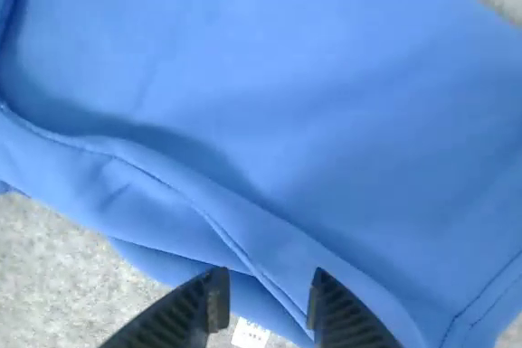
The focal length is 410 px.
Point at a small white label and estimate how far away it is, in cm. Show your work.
Location: (251, 336)
Endpoints: (234, 330), (265, 343)
Apparent size = sqrt((265 - 234)**2 + (343 - 330)**2) = 34 px
True size ~ 1.6 cm
Distance = focal length * true size / apparent size = 410 * 1.6 / 34 = 19.3 cm
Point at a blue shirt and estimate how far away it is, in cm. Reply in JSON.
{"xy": [259, 132], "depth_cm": 14.5}
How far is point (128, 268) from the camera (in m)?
0.18
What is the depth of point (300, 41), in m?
0.13
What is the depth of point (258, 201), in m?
0.16
